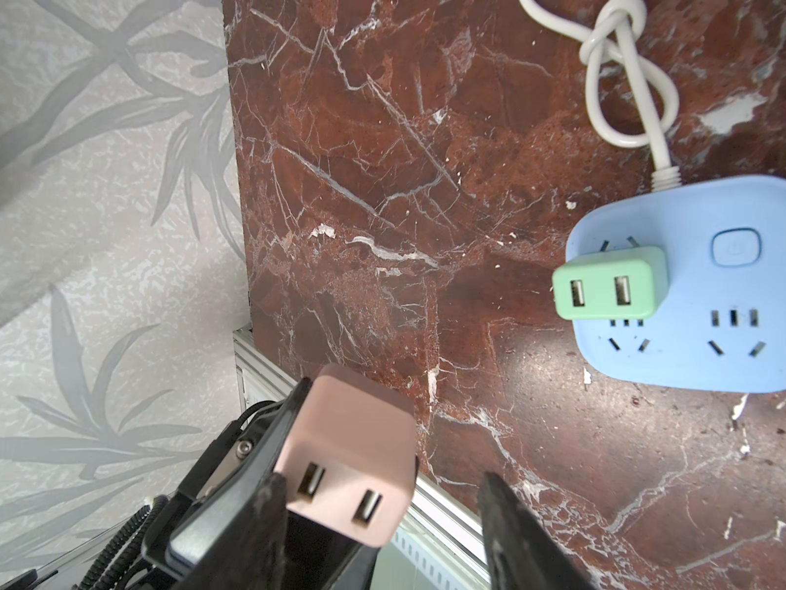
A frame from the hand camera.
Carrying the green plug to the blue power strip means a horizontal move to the right in the frame.
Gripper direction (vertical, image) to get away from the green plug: down.
